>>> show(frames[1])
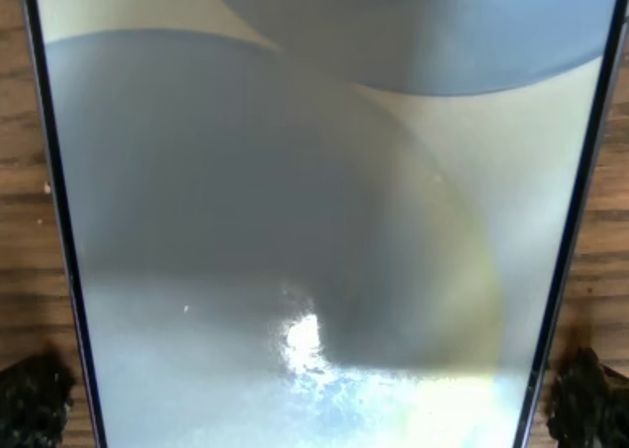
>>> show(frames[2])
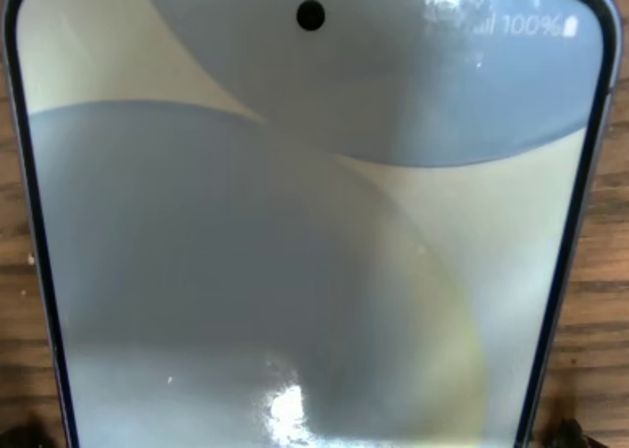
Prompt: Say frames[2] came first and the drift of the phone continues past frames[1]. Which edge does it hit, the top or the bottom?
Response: The top.

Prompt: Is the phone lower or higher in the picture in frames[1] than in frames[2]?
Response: Higher.

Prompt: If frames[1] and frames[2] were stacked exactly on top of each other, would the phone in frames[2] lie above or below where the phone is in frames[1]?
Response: Below.

